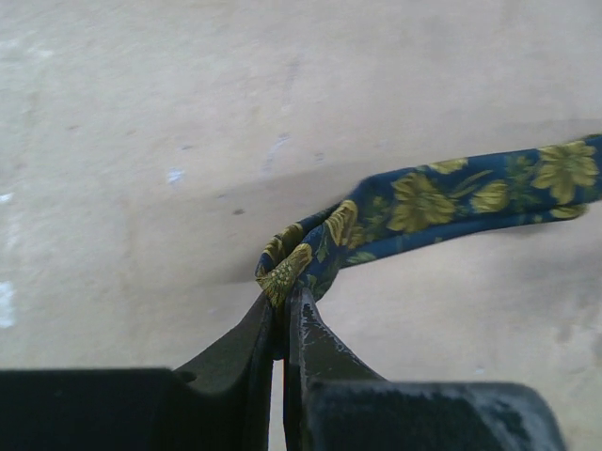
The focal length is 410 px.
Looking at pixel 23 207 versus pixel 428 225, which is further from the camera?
pixel 428 225

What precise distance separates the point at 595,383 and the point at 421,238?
0.197 meters

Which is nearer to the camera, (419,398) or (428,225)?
(419,398)

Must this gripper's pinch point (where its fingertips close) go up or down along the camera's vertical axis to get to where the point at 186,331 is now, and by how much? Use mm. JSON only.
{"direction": "down", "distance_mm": 21}

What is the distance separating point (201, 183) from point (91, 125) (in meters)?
0.050

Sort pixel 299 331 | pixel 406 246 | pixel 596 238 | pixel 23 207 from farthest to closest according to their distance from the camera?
pixel 596 238 > pixel 406 246 > pixel 23 207 > pixel 299 331

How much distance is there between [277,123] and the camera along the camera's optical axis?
0.644 feet

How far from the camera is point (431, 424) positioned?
0.031m

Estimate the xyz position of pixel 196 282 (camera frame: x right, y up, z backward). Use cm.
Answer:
(-4.8, -2.6, -18.4)

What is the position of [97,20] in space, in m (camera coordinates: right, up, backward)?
(-0.084, 0.084, -0.167)

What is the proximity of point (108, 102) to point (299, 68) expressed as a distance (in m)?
0.089

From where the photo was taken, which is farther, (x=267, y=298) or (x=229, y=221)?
(x=229, y=221)

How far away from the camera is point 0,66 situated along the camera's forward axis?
0.509 ft

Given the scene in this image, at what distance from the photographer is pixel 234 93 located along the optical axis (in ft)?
0.618

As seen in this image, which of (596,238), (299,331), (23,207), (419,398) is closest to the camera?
(419,398)

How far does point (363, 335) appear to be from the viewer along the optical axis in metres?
0.217

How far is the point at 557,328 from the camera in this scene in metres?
0.273

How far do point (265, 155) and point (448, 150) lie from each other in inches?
4.37

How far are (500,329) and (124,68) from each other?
25.6 centimetres

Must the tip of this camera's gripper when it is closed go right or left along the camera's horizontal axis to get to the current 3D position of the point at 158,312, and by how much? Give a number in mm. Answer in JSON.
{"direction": "left", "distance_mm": 58}

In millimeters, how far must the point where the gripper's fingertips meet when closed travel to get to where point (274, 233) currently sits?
55

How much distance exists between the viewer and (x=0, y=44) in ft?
0.509

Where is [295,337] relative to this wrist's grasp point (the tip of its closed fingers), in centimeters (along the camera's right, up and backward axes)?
(0.3, -0.1, 4.9)

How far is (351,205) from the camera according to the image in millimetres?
191

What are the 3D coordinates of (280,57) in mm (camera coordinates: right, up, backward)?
(-10, 81, -196)

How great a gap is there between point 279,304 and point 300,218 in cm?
7.8

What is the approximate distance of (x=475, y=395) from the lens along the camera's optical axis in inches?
1.27
